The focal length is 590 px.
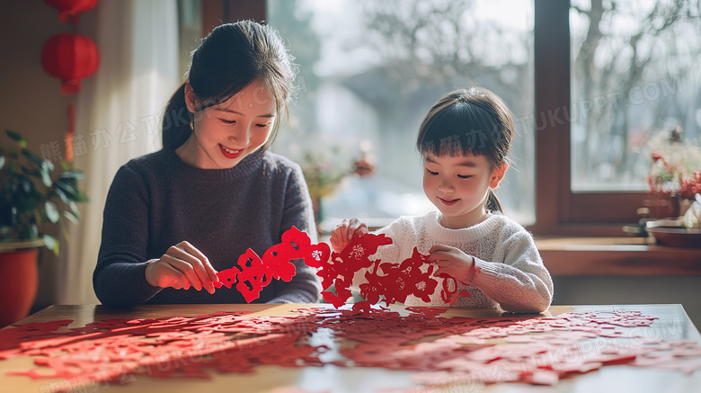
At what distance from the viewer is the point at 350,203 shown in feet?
8.94

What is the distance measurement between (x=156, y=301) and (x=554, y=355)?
95 cm

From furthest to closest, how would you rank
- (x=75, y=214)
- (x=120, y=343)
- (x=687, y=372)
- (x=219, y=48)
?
1. (x=75, y=214)
2. (x=219, y=48)
3. (x=120, y=343)
4. (x=687, y=372)

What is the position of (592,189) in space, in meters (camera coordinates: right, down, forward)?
(1.01, -0.03, 2.47)

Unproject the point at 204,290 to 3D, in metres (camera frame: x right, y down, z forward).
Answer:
(-0.36, 0.23, 1.47)

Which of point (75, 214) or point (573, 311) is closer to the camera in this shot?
point (573, 311)

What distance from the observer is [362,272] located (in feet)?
4.32

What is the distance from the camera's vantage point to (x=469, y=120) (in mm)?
1276

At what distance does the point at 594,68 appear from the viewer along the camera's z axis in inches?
95.2

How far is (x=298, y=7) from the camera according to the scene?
268 cm

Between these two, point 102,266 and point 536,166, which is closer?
point 102,266

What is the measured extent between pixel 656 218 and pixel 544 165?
18.3 inches

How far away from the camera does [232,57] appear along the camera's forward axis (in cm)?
133

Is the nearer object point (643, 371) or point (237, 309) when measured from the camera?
point (643, 371)

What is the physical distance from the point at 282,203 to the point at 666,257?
1.37 m

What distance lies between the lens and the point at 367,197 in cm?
272

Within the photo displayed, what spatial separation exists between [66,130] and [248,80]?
1.59m

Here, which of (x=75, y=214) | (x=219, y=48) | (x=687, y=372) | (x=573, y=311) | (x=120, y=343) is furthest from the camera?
(x=75, y=214)

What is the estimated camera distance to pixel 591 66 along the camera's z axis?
7.93 feet

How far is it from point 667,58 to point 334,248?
1857 millimetres

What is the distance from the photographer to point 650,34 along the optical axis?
2.37 metres

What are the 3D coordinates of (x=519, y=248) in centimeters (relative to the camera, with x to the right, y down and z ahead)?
(35, 11, 124)

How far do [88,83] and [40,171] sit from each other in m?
0.41
